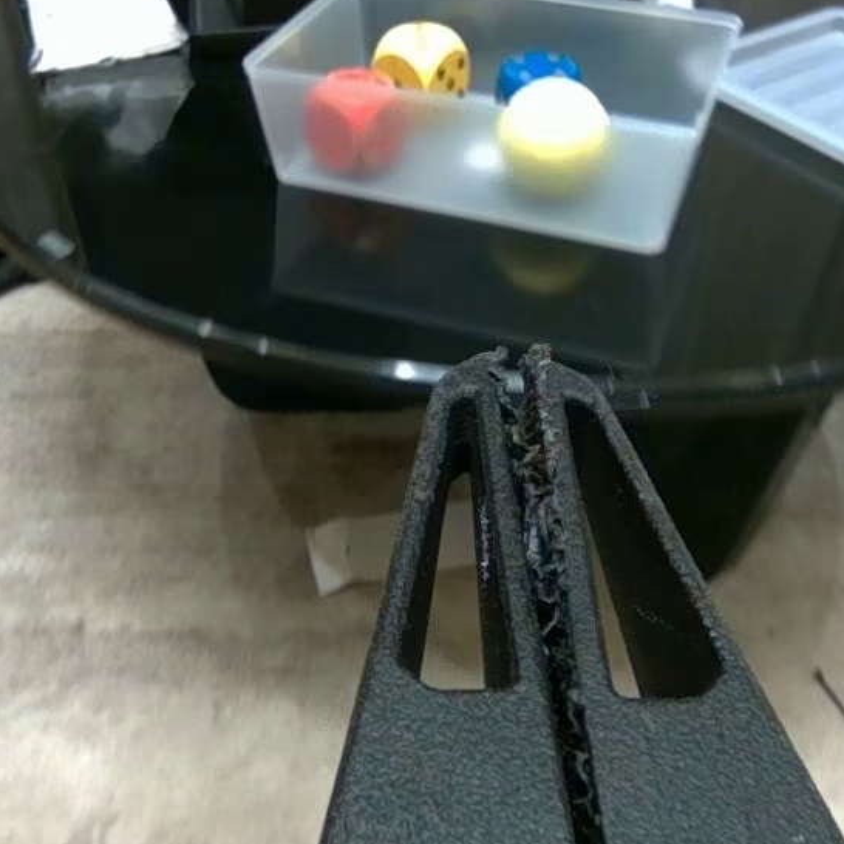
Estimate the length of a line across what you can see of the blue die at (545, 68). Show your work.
Real size ≈ 4.8 cm
Edges: (497, 81), (573, 61)
Size in pixels = √((573 - 497)² + (81 - 61)²) = 79 px
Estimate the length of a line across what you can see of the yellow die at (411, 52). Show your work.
Real size ≈ 6.1 cm
Edges: (375, 46), (471, 64)
Size in pixels = √((471 - 375)² + (64 - 46)²) = 98 px
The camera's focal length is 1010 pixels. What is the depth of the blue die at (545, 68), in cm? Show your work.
Distance from the camera = focal length × real size / size in pixels = 1010 × 4.8 / 79 = 61.4 cm
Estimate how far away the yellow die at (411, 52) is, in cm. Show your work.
Distance from the camera = focal length × real size / size in pixels = 1010 × 6.1 / 98 = 62.9 cm
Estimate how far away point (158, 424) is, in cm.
105.4
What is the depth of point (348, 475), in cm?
99.1
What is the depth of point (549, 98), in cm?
54.1
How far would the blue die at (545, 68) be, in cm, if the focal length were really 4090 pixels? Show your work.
Distance from the camera = focal length × real size / size in pixels = 4090 × 4.8 / 79 = 248.5 cm
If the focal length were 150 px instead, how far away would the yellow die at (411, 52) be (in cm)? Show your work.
Distance from the camera = focal length × real size / size in pixels = 150 × 6.1 / 98 = 9.3 cm
